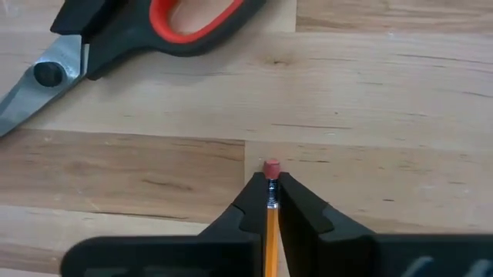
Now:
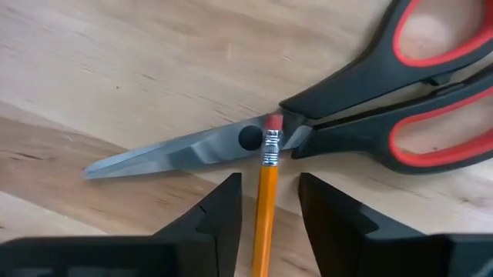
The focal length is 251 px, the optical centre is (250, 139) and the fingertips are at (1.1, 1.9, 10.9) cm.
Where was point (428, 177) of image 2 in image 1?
[228, 51]
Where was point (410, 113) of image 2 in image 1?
out of view
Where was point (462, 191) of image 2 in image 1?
[268, 54]
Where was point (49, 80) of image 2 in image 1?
out of view
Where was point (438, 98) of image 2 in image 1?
out of view
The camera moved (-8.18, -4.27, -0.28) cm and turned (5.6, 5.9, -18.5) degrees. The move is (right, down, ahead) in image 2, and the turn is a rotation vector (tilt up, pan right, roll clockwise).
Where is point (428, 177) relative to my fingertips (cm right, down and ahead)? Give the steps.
In image 1: (228, 51)
Lens distortion: small
With the camera's turn undone = (228, 51) rotated by (-5.6, -5.9, 18.5) degrees = (228, 70)
Parallax in x = 228 - 428 = -200 px
Pixels from centre = 228 - 250 = -22 px
Depth = (focal length × move right - pixels from centre × move ahead) / parallax = (251 × (-8.18) - (-22) × (-0.28)) / (-200) = (-2053.18 - 6.16) / (-200) = -2059.34 / (-200) = 10.3 cm
Right of the camera = (x - centre x) × depth / focal length = (428 - 250) × 10.3 / 251 = 7.3 cm
Down from the camera = (y - centre y) × depth / focal length = (177 - 139) × 10.3 / 251 = 1.6 cm
From the fingertips = (right, down, depth) - fingertips = (7.3, 1.6, 10.3) - (1.1, 1.9, 10.9) = (6.2, -0.3, -0.6) cm
Between the fingers? no
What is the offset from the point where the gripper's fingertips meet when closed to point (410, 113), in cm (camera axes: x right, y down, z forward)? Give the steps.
In image 1: out of view, so can't triangulate
Depth ≈ 9.1 cm
Right of the camera = (x - centre x) × depth / focal length = (410 - 250) × 9.1 / 251 = 5.8 cm
Down from the camera = (y - centre y) × depth / focal length = (113 - 139) × 9.1 / 251 = -0.9 cm
From the fingertips = (right, down, depth) - fingertips = (5.8, -0.9, 9.1) - (1.1, 1.9, 10.9) = (4.7, -2.8, -1.8) cm
Between the fingers? no
